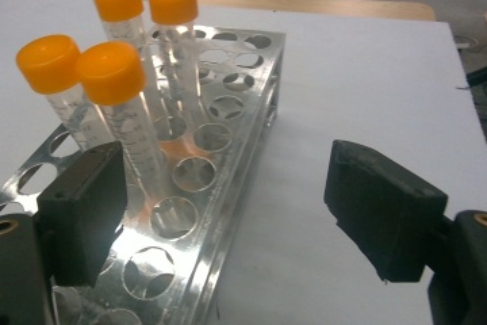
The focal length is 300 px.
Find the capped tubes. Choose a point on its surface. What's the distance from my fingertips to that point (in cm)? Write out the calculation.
Where the fingertips would meet: pixel (228, 179), depth ~ 11.2 cm
Capped tubes: pixel (111, 95), depth ~ 10.0 cm
Ahead = object depth - fingertip depth = 10.0 - 11.2 = -1.2 cm
Right of the fingertips ~ -4.1 cm
Down from the fingertips ~ -2.9 cm
Distance = sqrt(ahead**2 + right**2 + down**2) = sqrt((-1.2)**2 + (-4.1)**2 + (-2.9)**2) = 5.2 cm
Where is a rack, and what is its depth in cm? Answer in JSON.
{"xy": [203, 183], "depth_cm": 12.9}
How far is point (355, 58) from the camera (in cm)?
30.3
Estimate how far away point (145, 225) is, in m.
0.118
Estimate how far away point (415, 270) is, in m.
0.074
